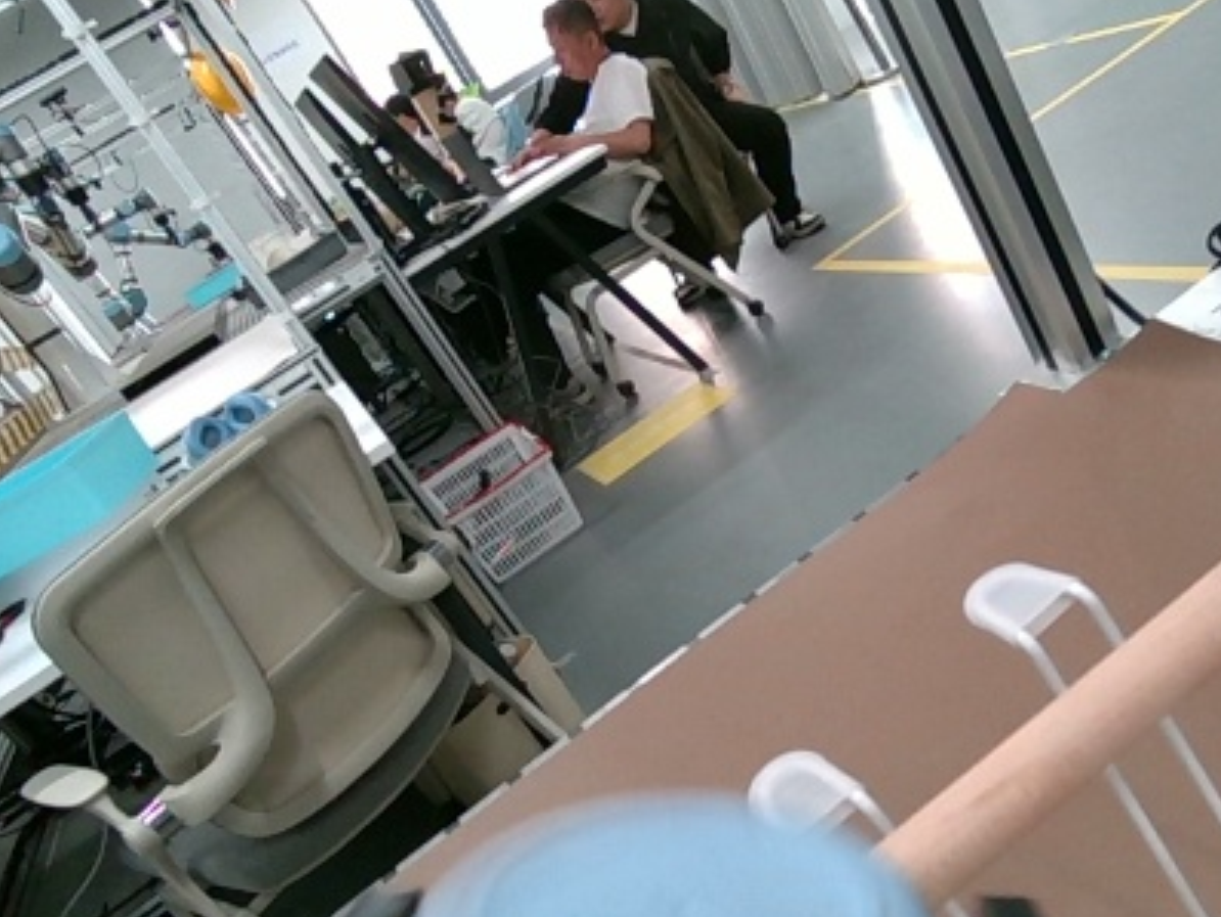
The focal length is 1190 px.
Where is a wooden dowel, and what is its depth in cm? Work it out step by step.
Location: (1066, 746)
Opposite edges: (1117, 649), (1168, 710)
Apparent size = √((1168 − 1117)² + (710 − 649)²) = 80 px
Physical size ≈ 1.3 cm
Depth = focal length × physical size ÷ apparent size = 1190 × 1.3 ÷ 80 = 19.3 cm
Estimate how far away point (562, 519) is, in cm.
312.9
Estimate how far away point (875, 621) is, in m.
0.573
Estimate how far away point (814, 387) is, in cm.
306.4
